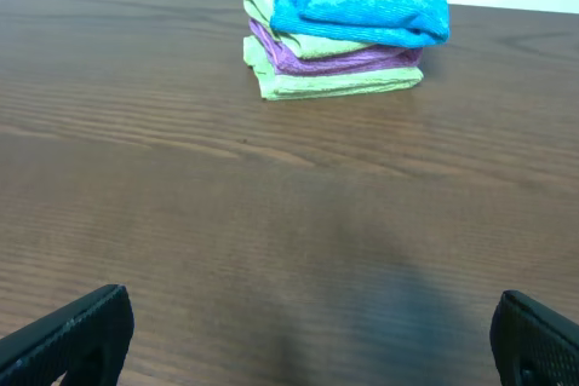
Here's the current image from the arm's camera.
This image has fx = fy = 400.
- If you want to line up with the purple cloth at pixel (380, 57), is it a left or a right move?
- right
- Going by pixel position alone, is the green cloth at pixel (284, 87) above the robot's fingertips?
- yes
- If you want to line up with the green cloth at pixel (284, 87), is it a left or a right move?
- left
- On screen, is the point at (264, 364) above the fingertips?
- no
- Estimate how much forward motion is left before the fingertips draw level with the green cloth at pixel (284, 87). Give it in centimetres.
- about 28.6 cm
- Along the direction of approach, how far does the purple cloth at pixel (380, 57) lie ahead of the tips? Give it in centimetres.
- about 29.7 cm
